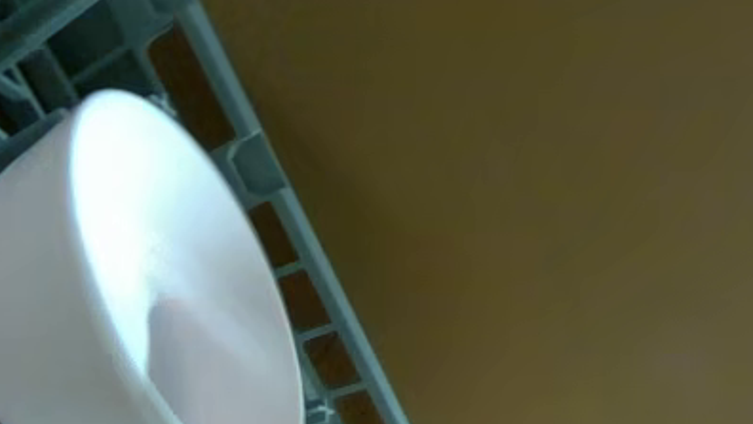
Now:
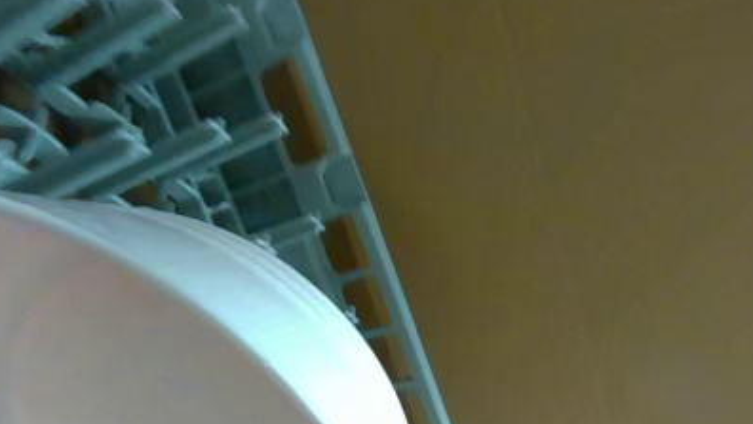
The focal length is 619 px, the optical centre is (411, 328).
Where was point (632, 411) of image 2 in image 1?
[609, 383]
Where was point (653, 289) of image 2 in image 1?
[621, 252]
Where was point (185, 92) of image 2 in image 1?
[61, 73]
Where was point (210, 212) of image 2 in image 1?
hidden
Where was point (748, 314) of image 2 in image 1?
[724, 270]
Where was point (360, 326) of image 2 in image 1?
[296, 325]
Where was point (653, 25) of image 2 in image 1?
out of view
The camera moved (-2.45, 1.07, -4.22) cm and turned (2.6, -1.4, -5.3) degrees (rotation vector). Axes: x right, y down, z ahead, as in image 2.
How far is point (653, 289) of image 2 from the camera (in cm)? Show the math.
Same point in image 1: (621, 252)
Lens distortion: small
Without the rotation = (621, 252) rotated by (-2.6, 1.4, 5.3) degrees = (642, 300)
Disparity in x = 642 - 653 = -11 px
Pixels from centre = 642 - 411 = 231 px
Depth = (focal length * move right - pixels from centre * move ahead) / disparity = (619 * (-2.45) - 231 * (-4.22)) / (-11) = (-1516.55 - (-974.82)) / (-11) = -541.73 / (-11) = 49.2 cm
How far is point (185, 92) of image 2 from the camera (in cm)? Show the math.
Same point in image 1: (61, 73)
Lens distortion: small
Without the rotation = (61, 73) rotated by (-2.6, 1.4, 5.3) degrees = (110, 79)
Disparity in x = 110 - 185 = -75 px
Pixels from centre = 110 - 411 = -301 px
Depth = (focal length * move right - pixels from centre * move ahead) / disparity = (619 * (-2.45) - (-301) * (-4.22)) / (-75) = (-1516.55 - 1270.22) / (-75) = -2786.77 / (-75) = 37.2 cm
